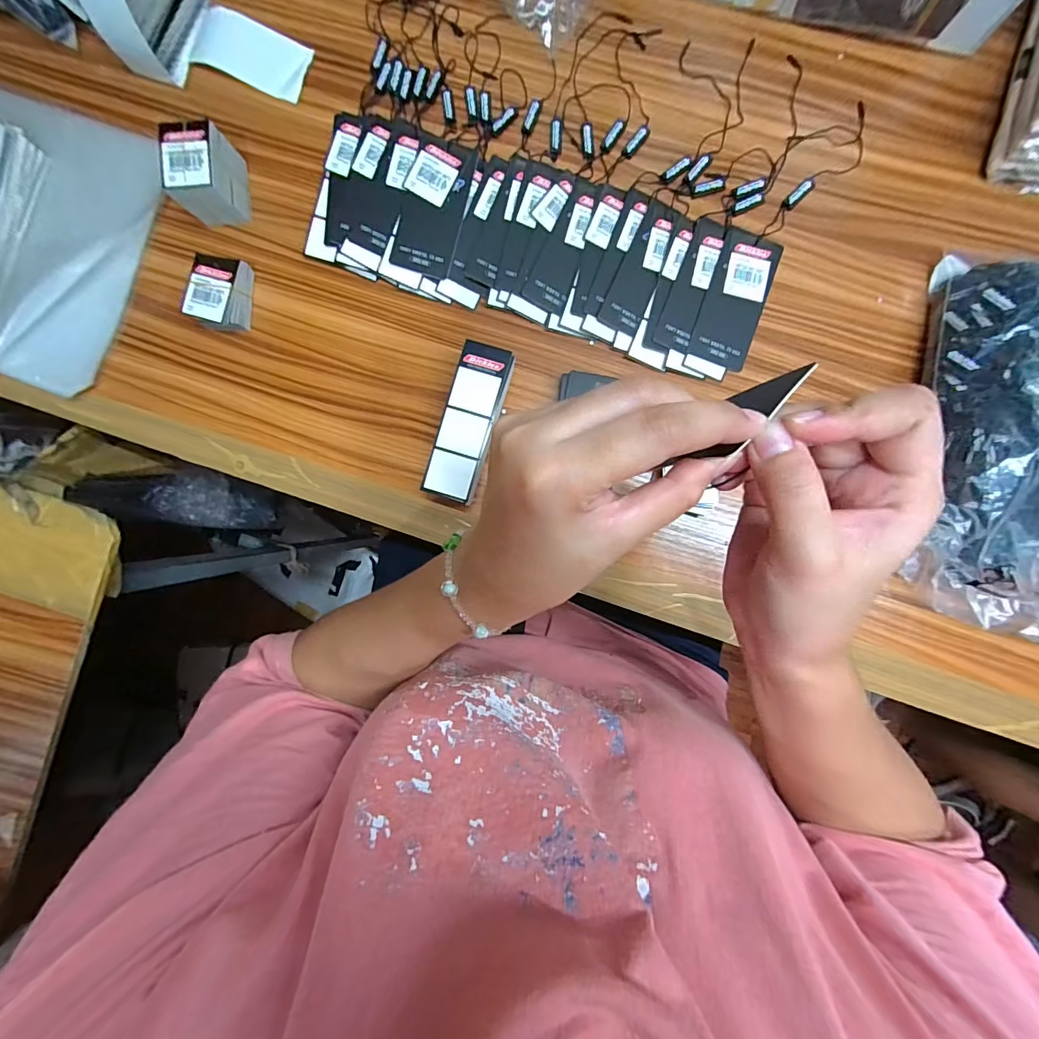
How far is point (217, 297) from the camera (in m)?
0.354
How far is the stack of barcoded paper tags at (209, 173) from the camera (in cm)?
35.7
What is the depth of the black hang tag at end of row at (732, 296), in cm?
36.1
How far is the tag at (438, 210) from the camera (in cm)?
36.8
